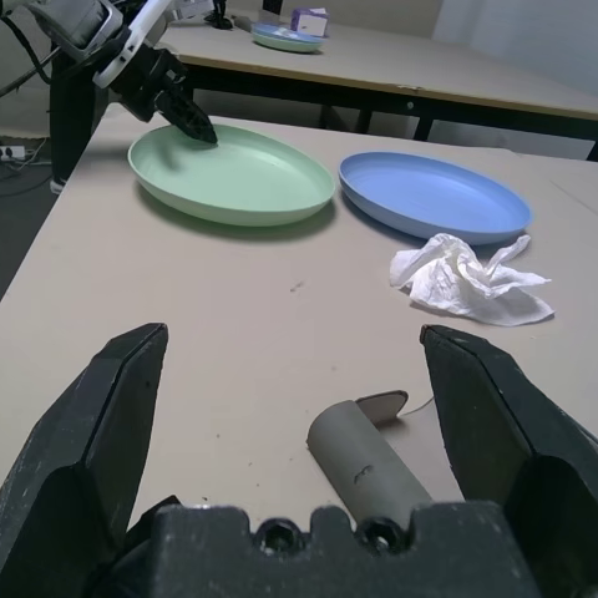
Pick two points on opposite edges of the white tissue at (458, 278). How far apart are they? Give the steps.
True size ≈ 10.7 cm
Edge pixels: (390, 277), (545, 281)
Size in pixels = √((545 − 390)² + (281 − 277)²) = 155 px
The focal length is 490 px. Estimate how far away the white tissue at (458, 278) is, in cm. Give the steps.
Depth = focal length × true size ÷ size in pixels = 490 × 10.7 ÷ 155 = 33.8 cm
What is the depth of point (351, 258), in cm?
39.6
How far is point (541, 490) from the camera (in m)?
0.078
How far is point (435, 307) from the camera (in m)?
0.350
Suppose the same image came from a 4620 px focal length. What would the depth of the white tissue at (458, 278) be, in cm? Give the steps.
Depth = focal length × true size ÷ size in pixels = 4620 × 10.7 ÷ 155 = 318.9 cm
